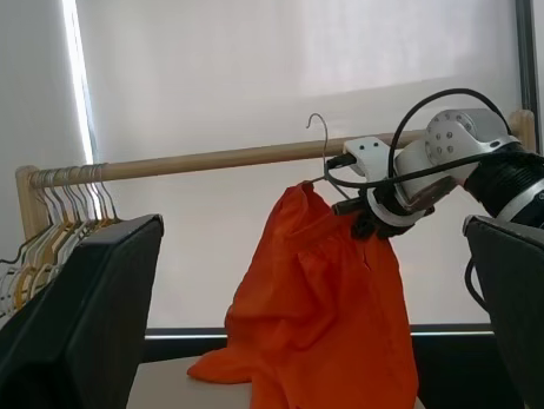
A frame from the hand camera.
Estimate depth: the wooden clothes rail at column 247, row 158. Give it in meters. Use a full sentence. Answer: The camera is separated from the wooden clothes rail at column 247, row 158 by 0.654 meters.
how far behind pixel column 204, row 159, depth-wise, is pixel column 505, row 33 (meters)? Use a full sentence. Answer: The offset in depth of pixel column 505, row 33 relative to pixel column 204, row 159 is 0.336 meters.
Compute the depth of pixel column 318, row 270 in camera coordinates. Give it in meters. Use a full sentence. Answer: The image puts pixel column 318, row 270 at a depth of 0.597 meters.
How far is pixel column 505, row 33 to the wooden clothes rail at column 247, row 158 (meters)? Use a full sentence. Answer: Going straight from pixel column 505, row 33 to the wooden clothes rail at column 247, row 158 covers 0.755 meters.
